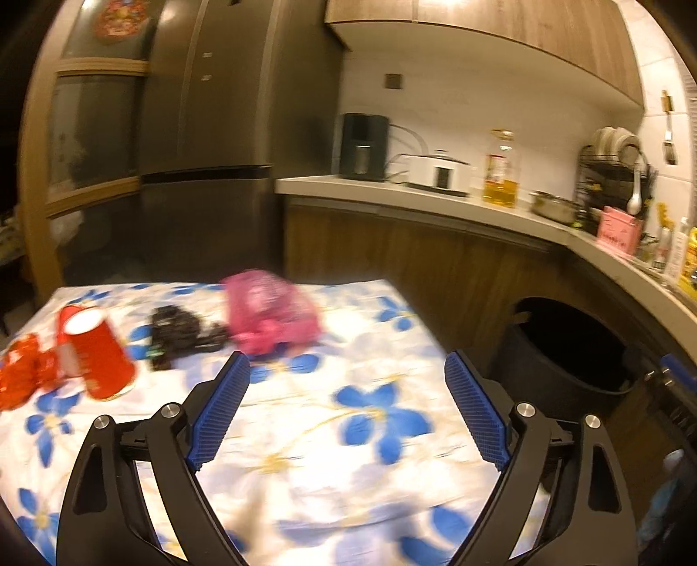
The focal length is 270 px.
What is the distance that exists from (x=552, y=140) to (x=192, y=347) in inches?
63.05

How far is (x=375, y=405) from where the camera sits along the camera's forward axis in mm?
250

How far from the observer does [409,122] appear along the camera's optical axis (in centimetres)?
111.6

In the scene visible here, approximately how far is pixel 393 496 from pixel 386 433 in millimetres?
66

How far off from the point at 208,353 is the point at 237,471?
15.6 centimetres

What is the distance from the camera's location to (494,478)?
0.550 feet

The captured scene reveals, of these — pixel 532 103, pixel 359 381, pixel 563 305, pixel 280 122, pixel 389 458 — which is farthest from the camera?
pixel 532 103

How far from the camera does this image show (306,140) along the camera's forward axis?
957mm

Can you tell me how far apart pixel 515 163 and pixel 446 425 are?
3.632ft

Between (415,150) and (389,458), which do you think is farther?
(415,150)

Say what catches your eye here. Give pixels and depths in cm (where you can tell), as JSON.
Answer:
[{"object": "floral blue-and-white tablecloth", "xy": [304, 435], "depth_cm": 20.2}, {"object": "black crinkled wad", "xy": [178, 337], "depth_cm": 25.1}, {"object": "red crumpled wrapper", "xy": [21, 376]}, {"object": "crumpled pink plastic bag", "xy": [272, 311], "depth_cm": 28.6}]

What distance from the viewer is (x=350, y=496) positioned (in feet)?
0.514

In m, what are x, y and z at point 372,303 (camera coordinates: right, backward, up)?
(0.044, -0.461, -0.032)

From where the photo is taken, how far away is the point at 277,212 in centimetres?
88.6

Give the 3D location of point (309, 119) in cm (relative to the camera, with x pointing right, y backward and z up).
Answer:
(-15.0, -92.4, 66.0)

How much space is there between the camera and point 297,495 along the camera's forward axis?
15.2 centimetres

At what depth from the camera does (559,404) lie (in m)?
0.190

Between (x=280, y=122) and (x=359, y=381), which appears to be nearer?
(x=359, y=381)
